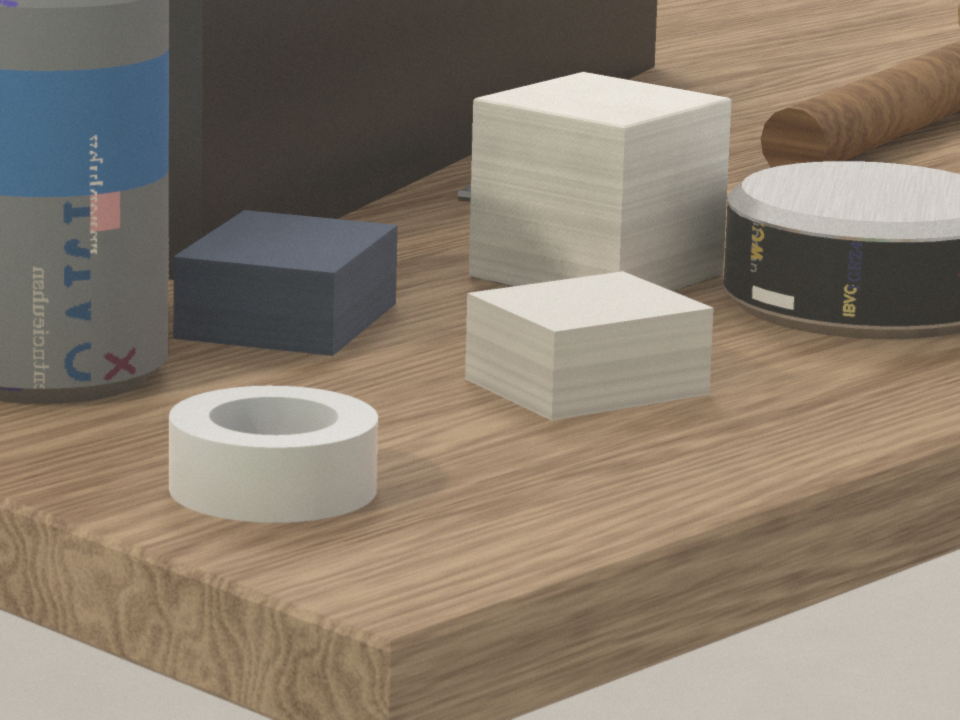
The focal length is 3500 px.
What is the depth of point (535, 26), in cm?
126.8
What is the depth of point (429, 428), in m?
0.920
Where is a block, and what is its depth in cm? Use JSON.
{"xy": [598, 182], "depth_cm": 103.1}
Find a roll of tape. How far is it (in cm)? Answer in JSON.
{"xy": [273, 453], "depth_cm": 83.9}
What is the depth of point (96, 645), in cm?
83.9
